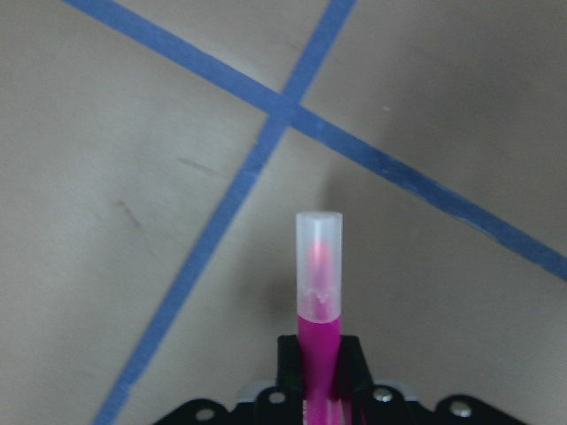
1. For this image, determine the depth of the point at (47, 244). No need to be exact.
About 8 in
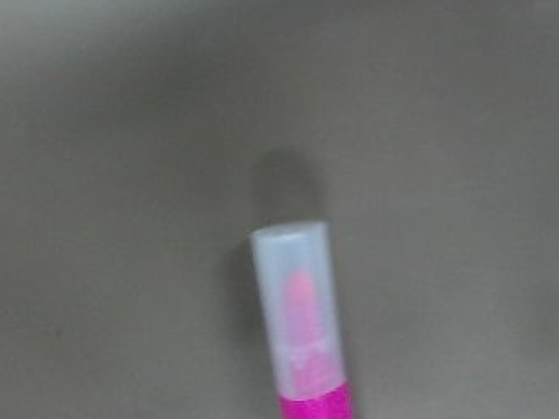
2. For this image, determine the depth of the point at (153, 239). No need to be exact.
About 7 in
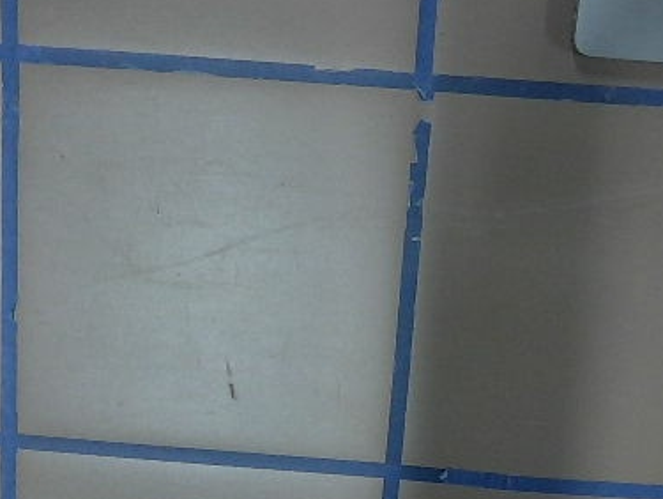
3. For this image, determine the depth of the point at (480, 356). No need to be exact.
About 19 in
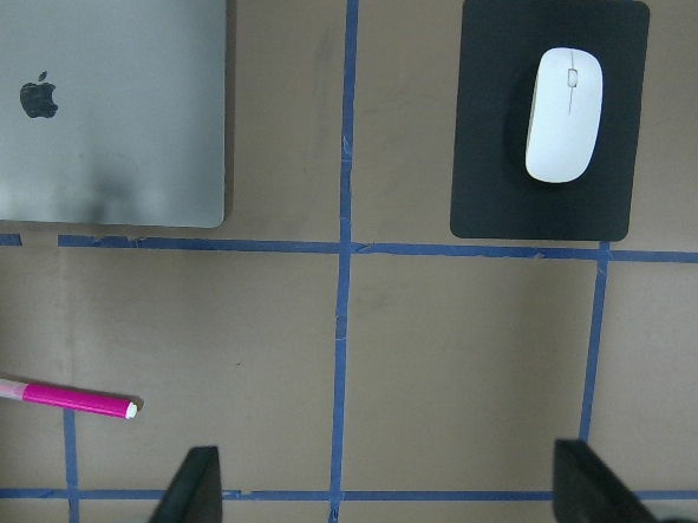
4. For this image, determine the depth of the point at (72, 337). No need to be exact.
About 19 in
